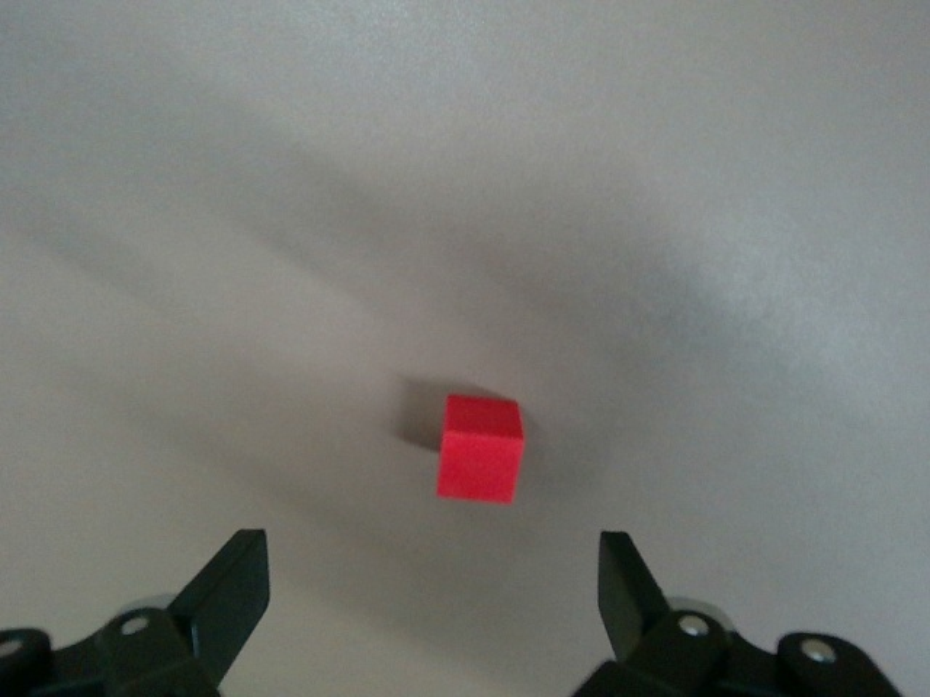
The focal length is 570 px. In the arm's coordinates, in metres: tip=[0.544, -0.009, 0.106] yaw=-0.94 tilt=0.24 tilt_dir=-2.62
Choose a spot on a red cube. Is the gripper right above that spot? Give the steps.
Red cube: pixel (478, 447)
Where the gripper would land: (448, 447)
Gap right in the picture ≈ 0.012 m
Gap up in the picture ≈ 0.000 m
Picture right, in the arm's axes = (cos(yaw), sin(yaw)) = (cos(-0.94), sin(-0.94)) = (0.590, -0.808)
Picture up, in the arm's axes = (-sin(yaw), cos(yaw)) = (0.808, 0.590)
Move = gap right * picture right + gap up * picture up = 0.012 * (0.590, -0.808) + 0.000 * (0.808, 0.590) = (0.007, -0.010) m
Target = tip + move = (0.544, -0.009) + (0.007, -0.010) = (0.551, -0.019) m
Length of the move = sqrt(0.007^2 + (-0.010)^2) = 0.012 m
Lined up (within 0.02 m)? 0.012 < 0.02, so yes
